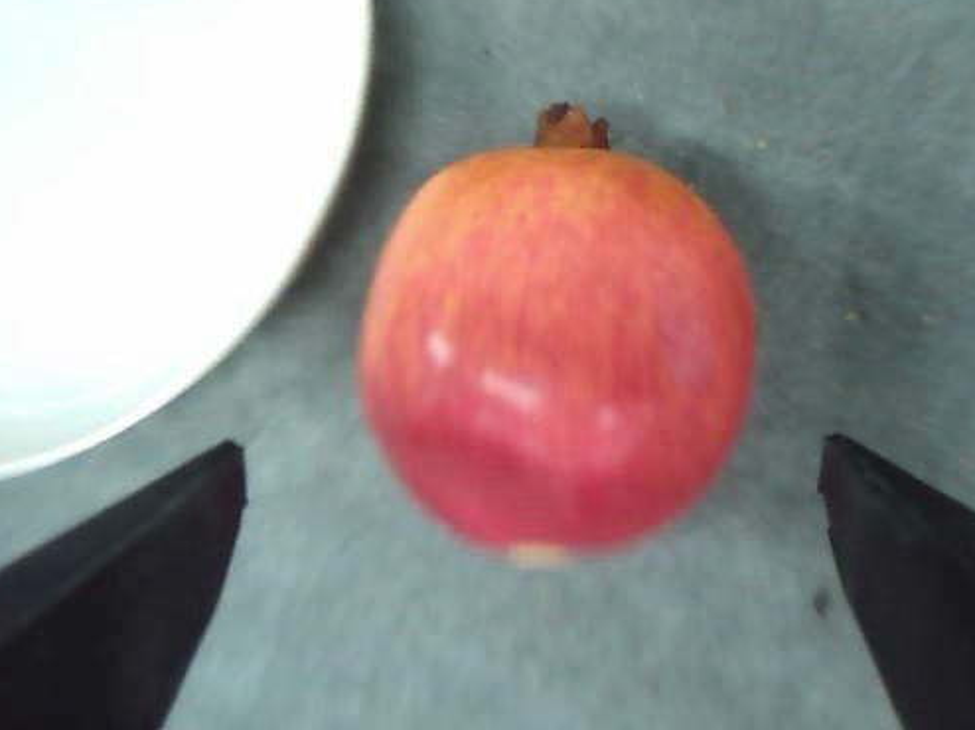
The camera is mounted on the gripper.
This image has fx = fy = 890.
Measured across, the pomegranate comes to 0.073 m.
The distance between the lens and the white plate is 0.248 m.
